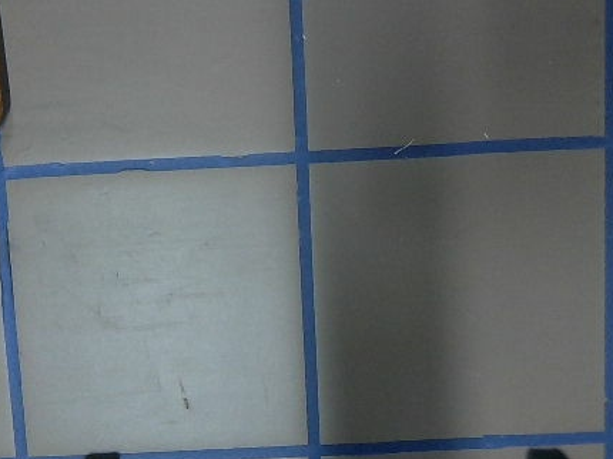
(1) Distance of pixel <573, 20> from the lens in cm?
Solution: 51.7 centimetres
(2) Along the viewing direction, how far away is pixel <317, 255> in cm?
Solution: 52.8 centimetres
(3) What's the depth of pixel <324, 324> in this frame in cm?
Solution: 53.4 centimetres
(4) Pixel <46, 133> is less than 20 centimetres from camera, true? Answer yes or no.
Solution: no
